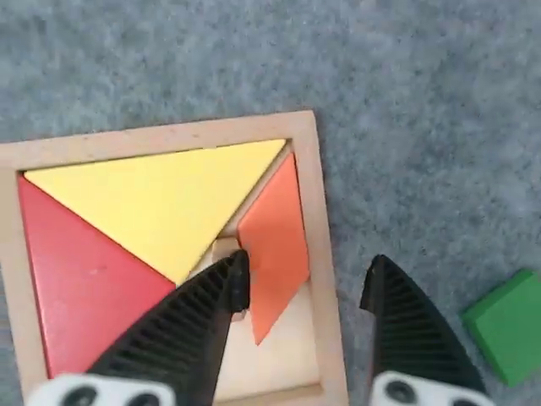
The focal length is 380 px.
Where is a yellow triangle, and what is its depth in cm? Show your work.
Position in the image: (161, 204)
Edges: (154, 155), (170, 279)
Size in pixels = √((170 − 154)² + (279 − 155)²) = 125 px
Physical size ≈ 4.7 cm
Depth = focal length × physical size / size in pixels = 380 × 4.7 / 125 = 14.3 cm
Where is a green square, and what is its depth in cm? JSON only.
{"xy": [507, 325], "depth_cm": 16.1}
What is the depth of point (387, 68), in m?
0.164
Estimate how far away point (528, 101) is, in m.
0.172
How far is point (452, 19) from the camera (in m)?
0.167
